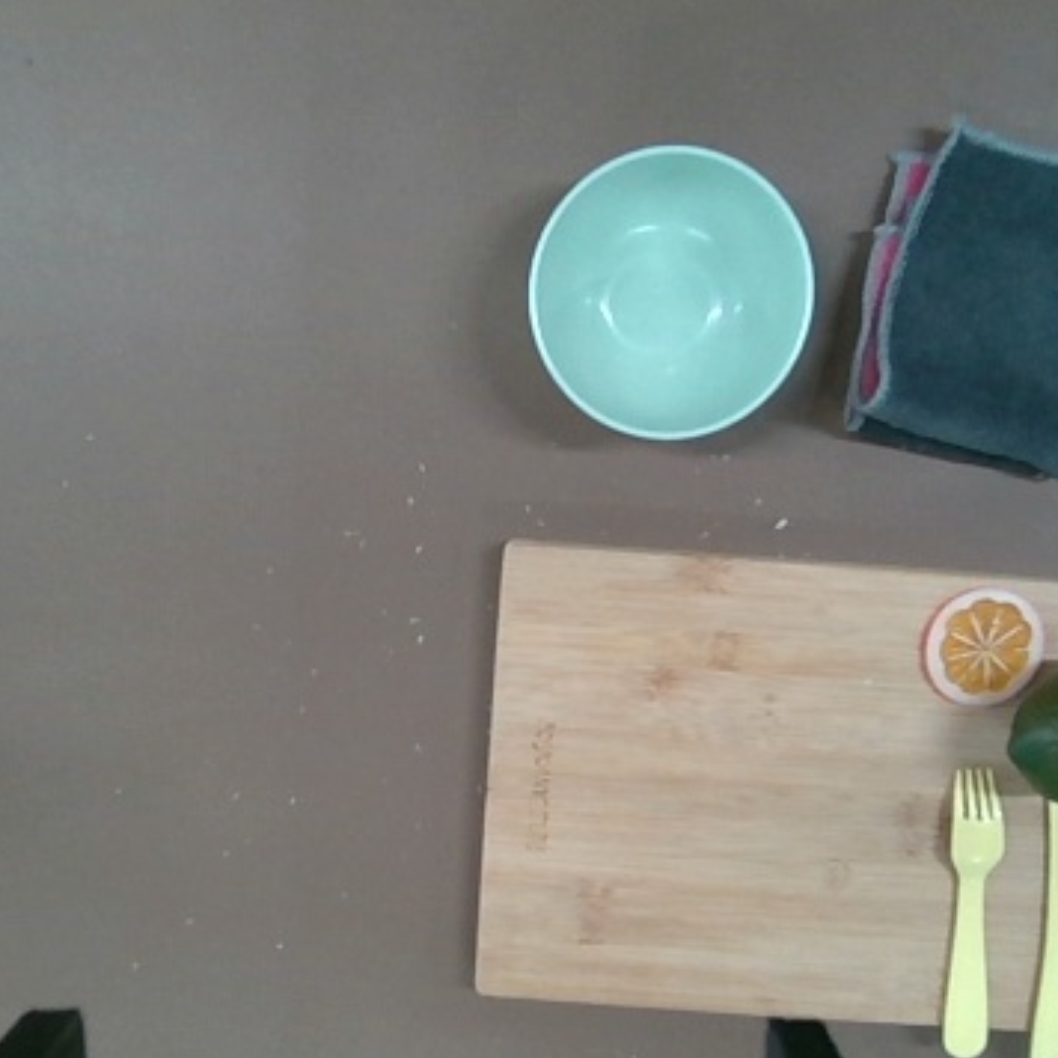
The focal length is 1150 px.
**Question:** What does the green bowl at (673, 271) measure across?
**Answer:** 119 mm

